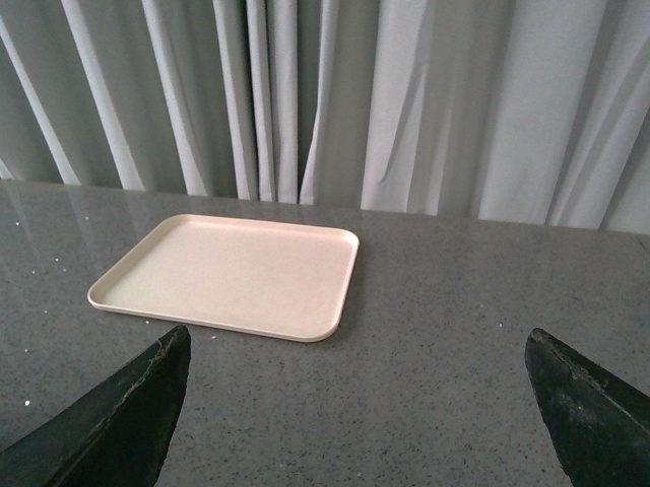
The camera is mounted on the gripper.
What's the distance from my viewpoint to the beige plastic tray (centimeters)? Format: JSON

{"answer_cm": 51.4}

